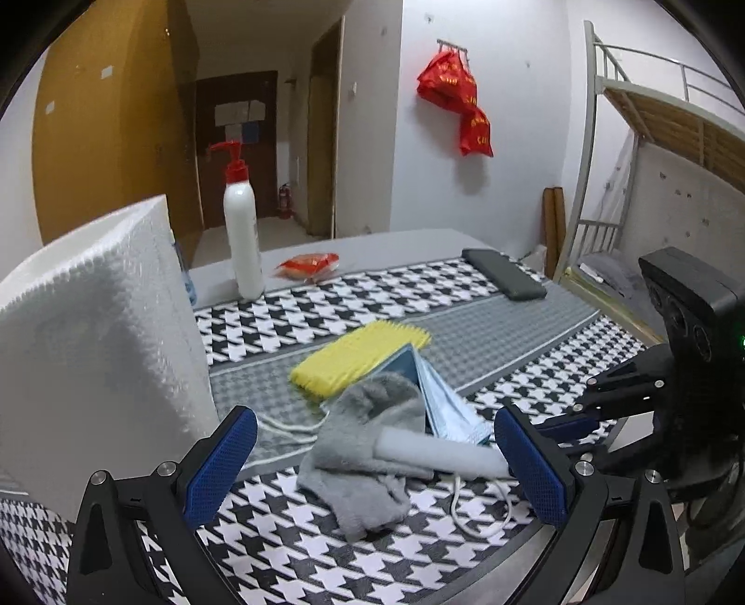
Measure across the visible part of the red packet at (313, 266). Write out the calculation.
Physical size ≈ 8.8 cm
Edge pixels: (277, 268), (337, 265)
Size in the image = sqrt((337 - 277)^2 + (268 - 265)^2) = 60 px
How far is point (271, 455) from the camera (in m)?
0.178
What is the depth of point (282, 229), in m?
3.047
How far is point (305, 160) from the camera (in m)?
2.496
